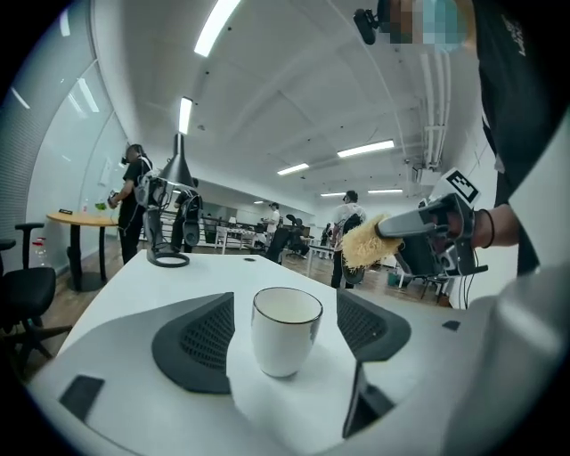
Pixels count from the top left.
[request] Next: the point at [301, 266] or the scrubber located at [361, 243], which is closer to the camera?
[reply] scrubber located at [361, 243]
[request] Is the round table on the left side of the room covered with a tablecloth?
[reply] No, the round table's wooden-looking top is bare of any tablecloth.
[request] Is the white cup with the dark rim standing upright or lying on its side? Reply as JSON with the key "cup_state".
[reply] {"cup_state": "upright"}
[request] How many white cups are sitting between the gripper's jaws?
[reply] There is one white cup between the jaws.
